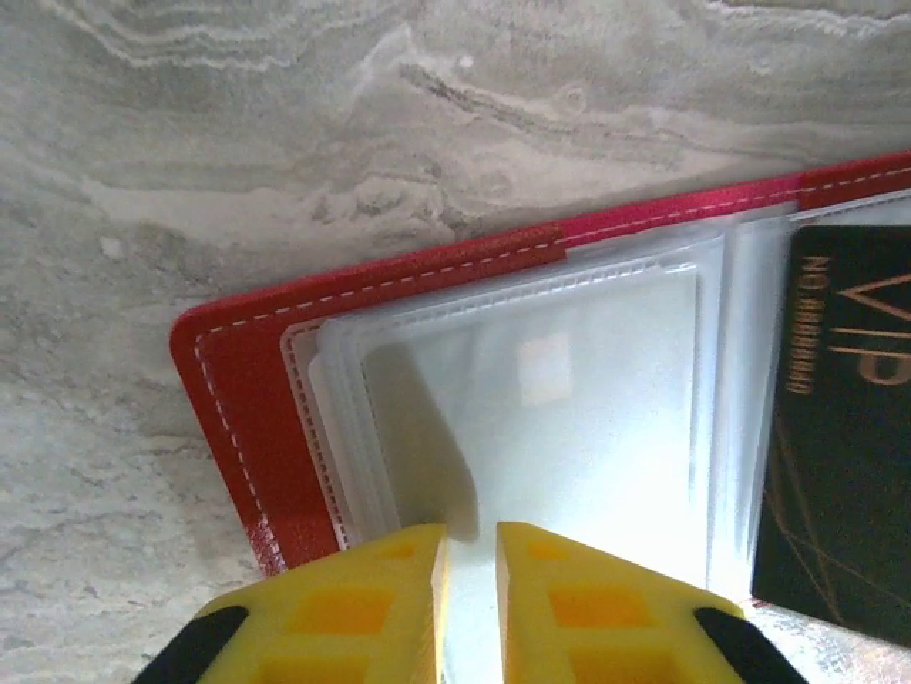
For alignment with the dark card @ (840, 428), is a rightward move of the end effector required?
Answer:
Yes.
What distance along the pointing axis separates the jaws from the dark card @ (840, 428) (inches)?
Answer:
0.6 in.
